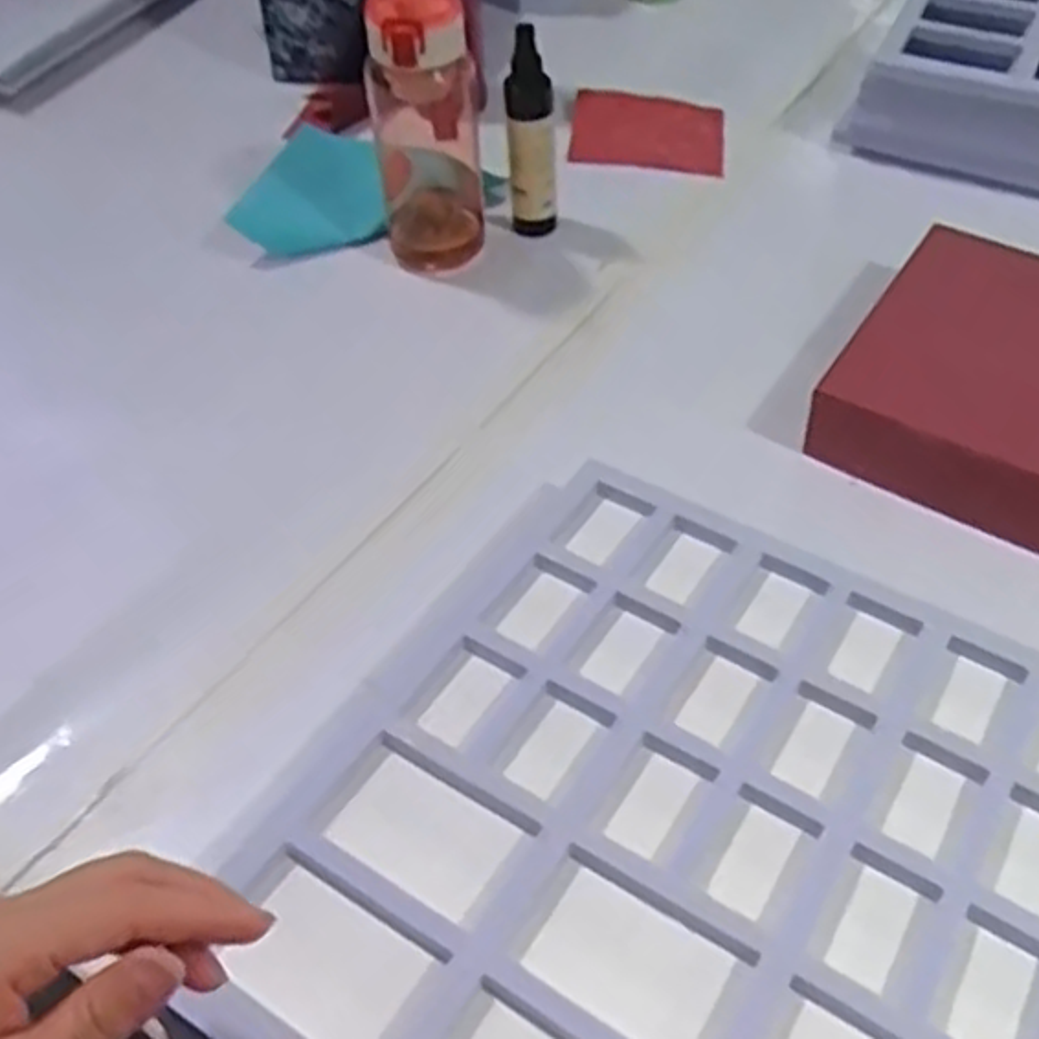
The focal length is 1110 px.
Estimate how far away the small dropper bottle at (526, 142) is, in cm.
82.0
